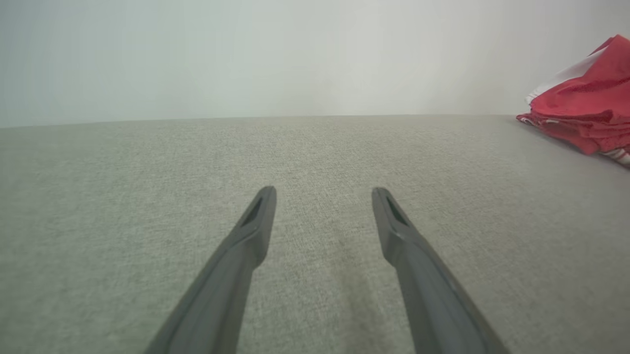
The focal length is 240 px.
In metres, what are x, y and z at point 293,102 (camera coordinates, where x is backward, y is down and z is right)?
(-0.475, -0.170, -0.043)

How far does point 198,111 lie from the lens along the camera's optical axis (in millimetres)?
429

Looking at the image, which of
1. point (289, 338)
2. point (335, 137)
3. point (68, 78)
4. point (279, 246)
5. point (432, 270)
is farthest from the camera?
point (68, 78)

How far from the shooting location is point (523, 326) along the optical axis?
0.346ft

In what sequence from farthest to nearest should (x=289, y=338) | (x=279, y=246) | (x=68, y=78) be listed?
(x=68, y=78), (x=279, y=246), (x=289, y=338)

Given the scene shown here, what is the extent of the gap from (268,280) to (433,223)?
107mm

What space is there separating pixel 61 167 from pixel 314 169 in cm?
18.1

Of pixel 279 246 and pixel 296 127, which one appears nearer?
pixel 279 246

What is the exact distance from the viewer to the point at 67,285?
9.5cm

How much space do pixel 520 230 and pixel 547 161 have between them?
0.175 metres

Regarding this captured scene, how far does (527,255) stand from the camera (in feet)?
0.458

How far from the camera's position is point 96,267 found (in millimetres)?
103

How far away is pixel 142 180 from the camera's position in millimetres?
154

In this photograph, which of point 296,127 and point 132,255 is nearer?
point 132,255

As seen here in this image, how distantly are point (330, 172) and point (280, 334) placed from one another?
0.118 meters

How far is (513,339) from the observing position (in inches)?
3.95

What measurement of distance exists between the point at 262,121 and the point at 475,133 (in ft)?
0.897

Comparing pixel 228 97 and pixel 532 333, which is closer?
pixel 532 333

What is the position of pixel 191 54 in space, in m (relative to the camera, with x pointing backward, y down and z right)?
(-0.376, -0.213, -0.198)

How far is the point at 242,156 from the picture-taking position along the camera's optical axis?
0.192 m

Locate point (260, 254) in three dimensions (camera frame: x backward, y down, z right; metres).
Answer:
(-0.085, 0.024, -0.019)

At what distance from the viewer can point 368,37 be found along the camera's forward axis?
0.453m

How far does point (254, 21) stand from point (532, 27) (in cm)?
68.6
